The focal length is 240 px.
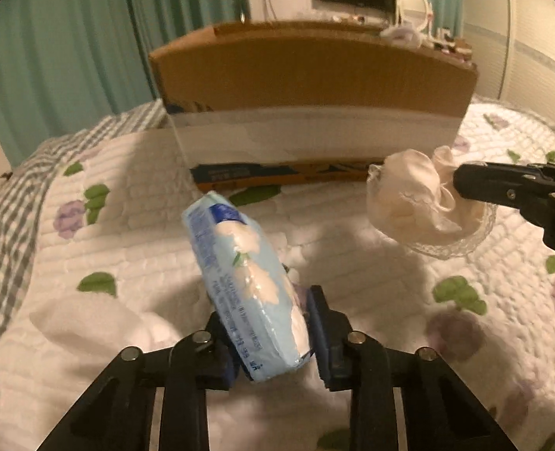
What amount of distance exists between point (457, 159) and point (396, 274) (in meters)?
0.167

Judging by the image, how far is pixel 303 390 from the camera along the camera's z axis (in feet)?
0.329

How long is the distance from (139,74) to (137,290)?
1915 millimetres

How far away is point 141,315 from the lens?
125 millimetres

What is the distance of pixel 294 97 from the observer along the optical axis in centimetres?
12.4

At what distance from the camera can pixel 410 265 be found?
147mm

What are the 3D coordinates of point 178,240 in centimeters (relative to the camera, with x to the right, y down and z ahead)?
(-7.1, 1.1, 16.2)

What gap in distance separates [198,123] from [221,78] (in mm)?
32

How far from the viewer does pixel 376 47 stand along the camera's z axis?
98mm

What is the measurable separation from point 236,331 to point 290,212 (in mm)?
114

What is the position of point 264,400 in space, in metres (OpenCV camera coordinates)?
(-0.007, 0.088, 0.097)

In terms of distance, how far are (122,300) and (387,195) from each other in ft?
0.557

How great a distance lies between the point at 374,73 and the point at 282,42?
0.055 metres

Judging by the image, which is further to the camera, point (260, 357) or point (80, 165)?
point (80, 165)

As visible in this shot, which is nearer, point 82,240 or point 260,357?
point 260,357

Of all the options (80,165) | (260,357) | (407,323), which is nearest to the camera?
(260,357)

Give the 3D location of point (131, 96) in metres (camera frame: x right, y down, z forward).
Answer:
(-0.973, -0.870, 1.215)

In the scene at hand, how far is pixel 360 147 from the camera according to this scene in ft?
0.503

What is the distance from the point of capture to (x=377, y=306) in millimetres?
131

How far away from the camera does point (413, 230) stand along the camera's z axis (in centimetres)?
10.2

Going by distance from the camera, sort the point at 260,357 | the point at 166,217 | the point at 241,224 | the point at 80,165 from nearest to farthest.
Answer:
1. the point at 260,357
2. the point at 241,224
3. the point at 166,217
4. the point at 80,165

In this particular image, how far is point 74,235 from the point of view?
0.159 meters

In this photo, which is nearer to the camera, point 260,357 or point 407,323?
point 260,357
